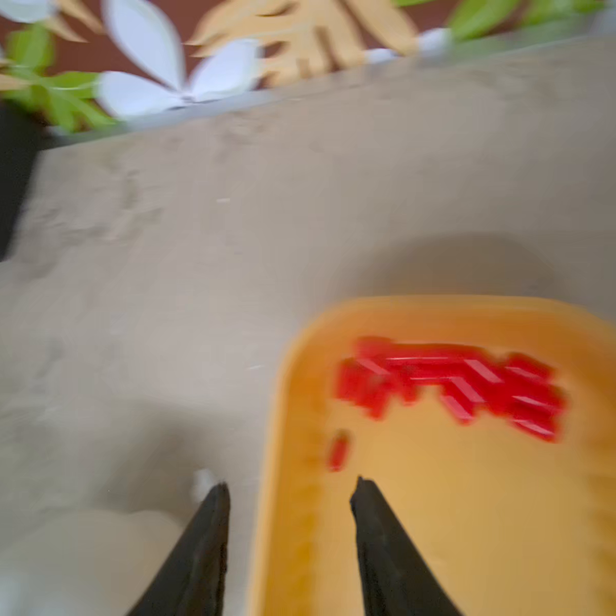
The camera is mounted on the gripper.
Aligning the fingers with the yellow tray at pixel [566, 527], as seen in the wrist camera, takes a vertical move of 8.3 centimeters down.
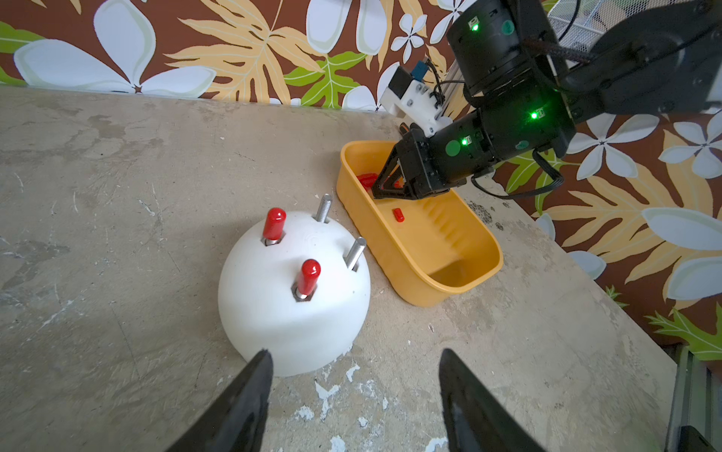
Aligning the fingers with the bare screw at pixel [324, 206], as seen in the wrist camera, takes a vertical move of 1.5 centimeters up.
